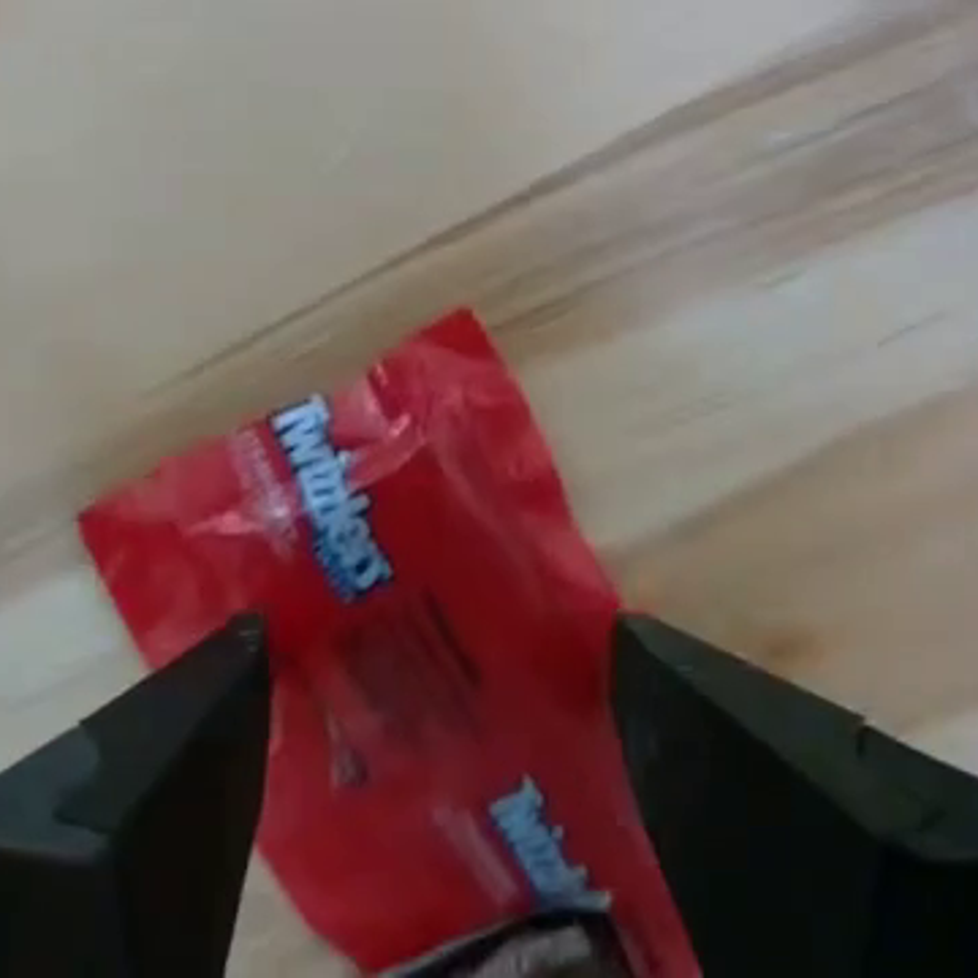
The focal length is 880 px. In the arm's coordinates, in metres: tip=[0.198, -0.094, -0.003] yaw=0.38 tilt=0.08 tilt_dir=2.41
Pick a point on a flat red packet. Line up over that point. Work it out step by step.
Flat red packet: at (397, 653)
Where the gripper would land: (444, 645)
Gap right in the picture ≈ -0.006 m
Gap up in the picture ≈ -0.001 m
Picture right, in the arm's axes = (cos(yaw), sin(yaw)) = (cos(0.38), sin(0.38)) = (0.929, 0.371)
Picture up, in the arm's axes = (-sin(yaw), cos(yaw)) = (-0.371, 0.929)
Move = gap right * picture right + gap up * picture up = -0.006 * (0.929, 0.371) + (-0.001) * (-0.371, 0.929) = (-0.005, -0.003) m
New position = tip + move = (0.198, -0.094) + (-0.005, -0.003) = (0.193, -0.097) m
Length of the move = sqrt((-0.005)^2 + (-0.003)^2) = 0.006 m
Lined up before moving (within 0.02 m)? 0.006 < 0.02, so yes
